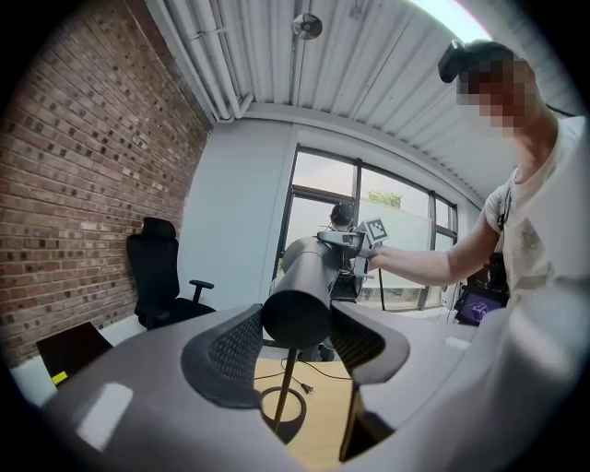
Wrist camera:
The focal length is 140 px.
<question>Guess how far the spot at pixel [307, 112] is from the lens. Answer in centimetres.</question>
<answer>141 centimetres</answer>
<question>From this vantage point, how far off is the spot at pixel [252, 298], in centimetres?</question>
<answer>143 centimetres</answer>
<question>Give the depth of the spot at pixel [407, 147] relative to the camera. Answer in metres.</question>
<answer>1.52 metres</answer>
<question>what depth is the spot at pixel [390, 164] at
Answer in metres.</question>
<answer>1.75 metres</answer>
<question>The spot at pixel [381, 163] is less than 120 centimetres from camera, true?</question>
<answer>no</answer>
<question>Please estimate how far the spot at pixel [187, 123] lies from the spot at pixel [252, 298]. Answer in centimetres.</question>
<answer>202 centimetres</answer>
